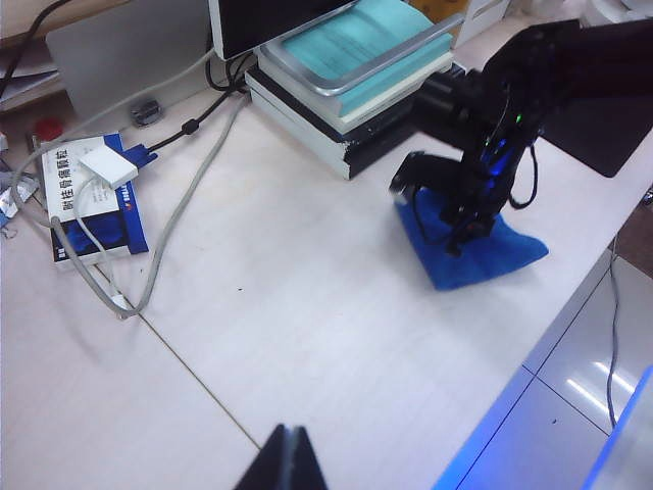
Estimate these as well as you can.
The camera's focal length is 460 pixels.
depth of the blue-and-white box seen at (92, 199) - 56.8 centimeters.
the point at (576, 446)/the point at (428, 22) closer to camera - The point at (428, 22).
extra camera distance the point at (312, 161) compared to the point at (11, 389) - 22.1 centimeters.
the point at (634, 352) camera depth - 147.1 centimeters.
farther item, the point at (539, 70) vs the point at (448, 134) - The point at (448, 134).
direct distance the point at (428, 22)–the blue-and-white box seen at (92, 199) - 55.6 centimeters.
